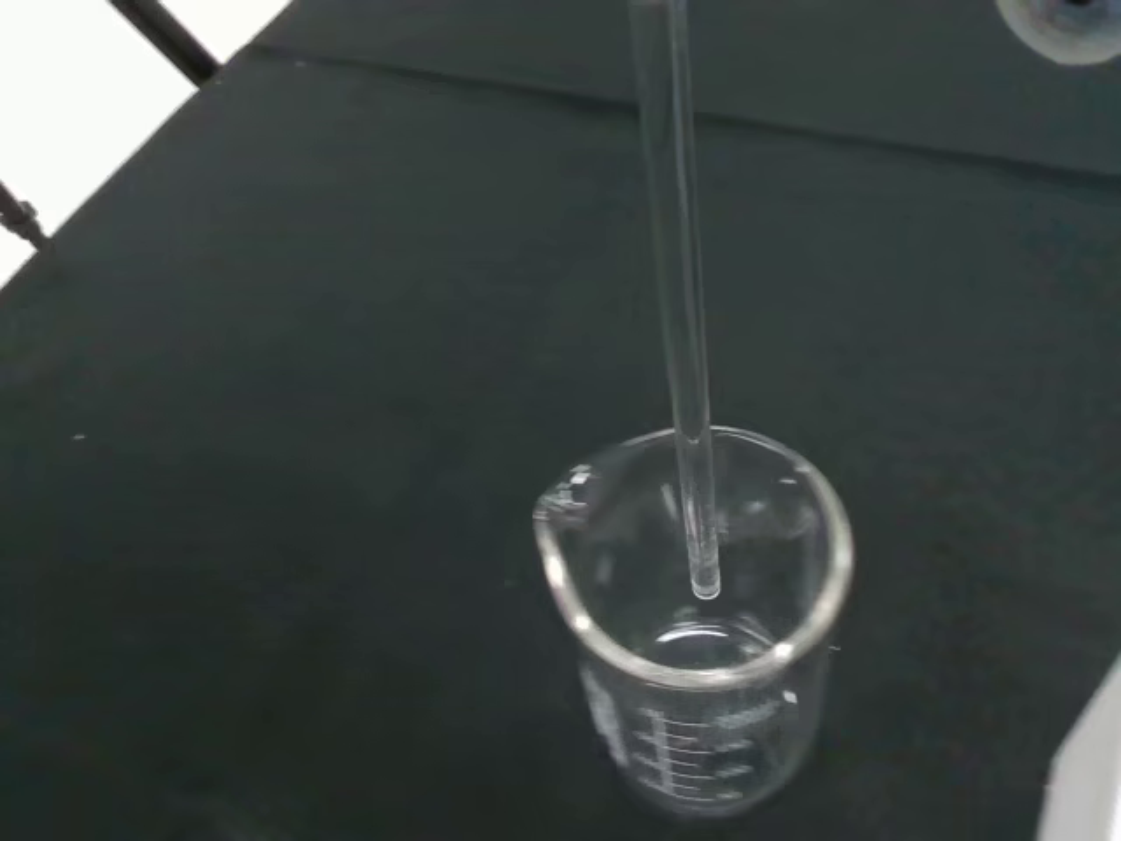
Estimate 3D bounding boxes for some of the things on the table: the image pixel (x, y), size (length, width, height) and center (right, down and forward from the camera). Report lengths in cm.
1. clear glass beaker: [706, 708]; [6.7, 6.6, 9.7]; [3.7, 5.7, 28.0] cm

